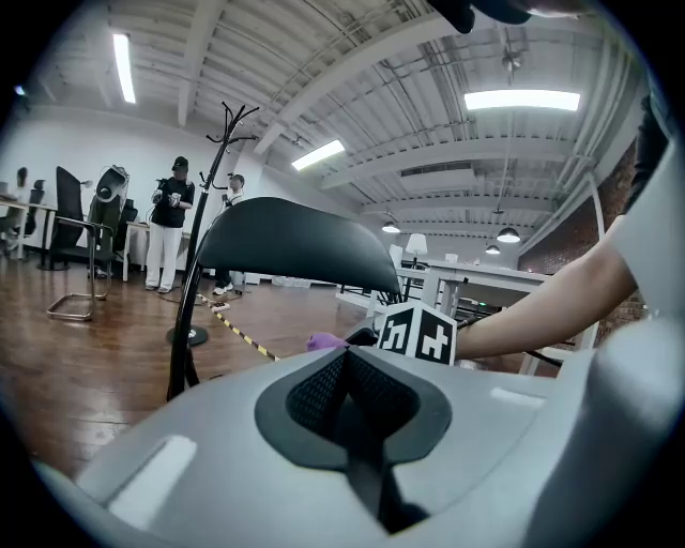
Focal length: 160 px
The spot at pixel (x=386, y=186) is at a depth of 3.80 m.
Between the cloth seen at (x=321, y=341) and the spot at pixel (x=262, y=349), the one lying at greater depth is the spot at pixel (x=262, y=349).
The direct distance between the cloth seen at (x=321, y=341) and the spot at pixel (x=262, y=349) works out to 1.00 m.
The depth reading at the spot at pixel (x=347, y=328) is 1.73 m.
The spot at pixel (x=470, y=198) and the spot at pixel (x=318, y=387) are 4.79 m apart.
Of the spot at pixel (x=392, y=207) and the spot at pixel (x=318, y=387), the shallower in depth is the spot at pixel (x=318, y=387).
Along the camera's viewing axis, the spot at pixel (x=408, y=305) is 0.16 m out.
